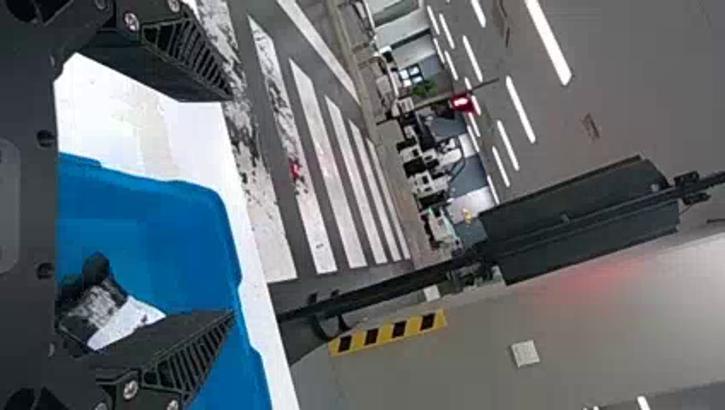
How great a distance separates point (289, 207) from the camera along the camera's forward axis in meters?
2.63

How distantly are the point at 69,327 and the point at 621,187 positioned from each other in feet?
5.74

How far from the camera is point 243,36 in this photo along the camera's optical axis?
9.502 feet

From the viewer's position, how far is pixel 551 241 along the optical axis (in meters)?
1.51

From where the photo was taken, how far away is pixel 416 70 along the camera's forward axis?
7.91 meters

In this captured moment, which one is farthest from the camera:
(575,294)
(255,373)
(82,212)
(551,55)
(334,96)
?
(334,96)

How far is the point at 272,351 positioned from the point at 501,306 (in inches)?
74.33

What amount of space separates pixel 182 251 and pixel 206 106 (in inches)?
12.23

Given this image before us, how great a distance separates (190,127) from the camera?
1.929 feet

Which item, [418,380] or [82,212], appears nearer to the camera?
[82,212]

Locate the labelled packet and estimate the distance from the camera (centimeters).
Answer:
[103,308], 30.5 centimeters

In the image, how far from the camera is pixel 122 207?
0.39 meters

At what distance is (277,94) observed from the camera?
315.7cm

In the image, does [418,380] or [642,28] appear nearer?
[418,380]

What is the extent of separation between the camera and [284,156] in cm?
284.4

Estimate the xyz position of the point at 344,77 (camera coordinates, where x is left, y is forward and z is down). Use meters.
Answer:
(0.416, 6.510, -2.208)

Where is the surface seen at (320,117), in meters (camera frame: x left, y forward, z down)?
(0.533, 4.156, -0.967)

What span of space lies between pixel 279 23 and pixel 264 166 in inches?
87.81
